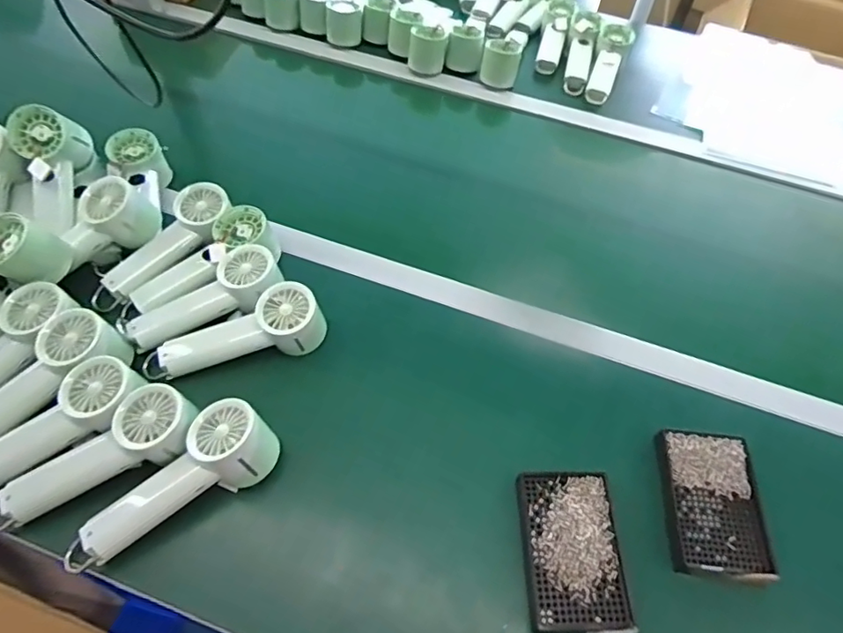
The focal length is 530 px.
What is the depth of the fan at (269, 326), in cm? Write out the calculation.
Endpoints: (145, 376), (311, 289)
True span ≈ 20.2 cm
Span in the image = √((311 − 145)² + (376 − 289)²) = 187 px
Distance = focal length × true span ÷ span in the image = 530 × 20.2 ÷ 187 = 57.3 cm
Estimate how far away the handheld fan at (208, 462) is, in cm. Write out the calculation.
Endpoints: (63, 561), (280, 445)
True span ≈ 22.2 cm
Span in the image = √((280 − 63)² + (561 − 445)²) = 246 px
Distance = focal length × true span ÷ span in the image = 530 × 22.2 ÷ 246 = 47.8 cm
